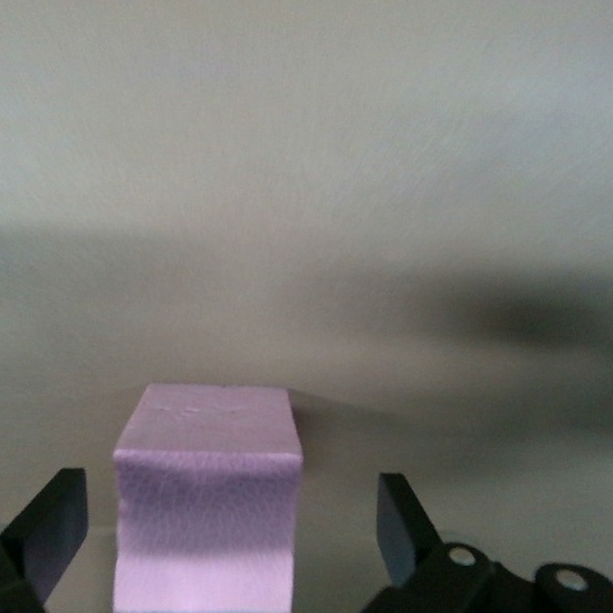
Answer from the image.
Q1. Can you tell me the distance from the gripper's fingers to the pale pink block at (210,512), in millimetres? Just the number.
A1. 14

